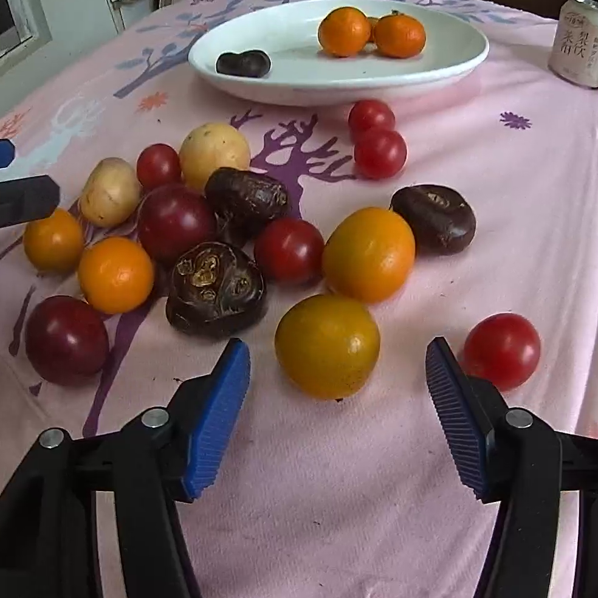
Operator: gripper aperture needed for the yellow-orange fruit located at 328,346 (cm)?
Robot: 3.6 cm
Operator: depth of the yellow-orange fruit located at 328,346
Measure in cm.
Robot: 11.7 cm
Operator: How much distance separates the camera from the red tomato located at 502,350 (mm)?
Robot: 119 mm
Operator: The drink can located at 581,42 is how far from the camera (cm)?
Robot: 26.4 cm
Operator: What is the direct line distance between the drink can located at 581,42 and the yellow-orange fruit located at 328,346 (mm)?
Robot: 364 mm
